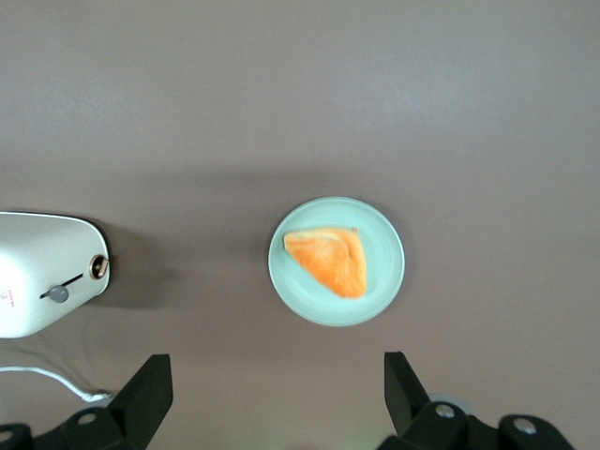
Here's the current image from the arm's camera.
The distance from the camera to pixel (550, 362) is 55.8 cm.
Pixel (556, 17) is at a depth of 44.6 cm.
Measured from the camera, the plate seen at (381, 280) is 54.3 cm away.
